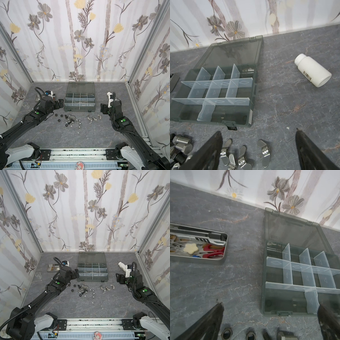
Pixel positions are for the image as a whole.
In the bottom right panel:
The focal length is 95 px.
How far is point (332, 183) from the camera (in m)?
0.406
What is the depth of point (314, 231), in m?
0.471
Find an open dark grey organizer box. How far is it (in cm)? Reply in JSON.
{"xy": [264, 281], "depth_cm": 23.5}
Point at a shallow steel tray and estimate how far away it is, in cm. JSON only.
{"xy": [179, 259], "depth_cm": 23.6}
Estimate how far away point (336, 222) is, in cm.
56.4
